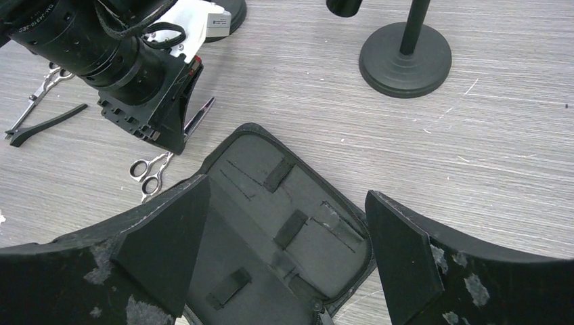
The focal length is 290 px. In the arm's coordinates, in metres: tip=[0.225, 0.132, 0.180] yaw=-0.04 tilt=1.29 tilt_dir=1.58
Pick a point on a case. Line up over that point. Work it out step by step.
Case: pixel (285, 263)
Spot straight below the gripper: (312, 242)
Error right in the picture ≈ -0.028 m
Error up in the picture ≈ -0.020 m
Picture right, in the arm's axes = (cos(yaw), sin(yaw)) = (cos(-0.04), sin(-0.04)) = (0.999, -0.040)
Picture up, in the arm's axes = (-sin(yaw), cos(yaw)) = (0.040, 0.999)
Move = error right × picture right + error up × picture up = -0.028 × (0.999, -0.040) + (-0.020) × (0.040, 0.999) = (-0.029, -0.019) m
New position = tip + move = (0.225, 0.132) + (-0.029, -0.019) = (0.196, 0.113) m
Length of the move = √((-0.029)² + (-0.019)²) = 0.035 m
Lined up before the move (within 0.02 m)? 0.035 ≥ 0.02, so no
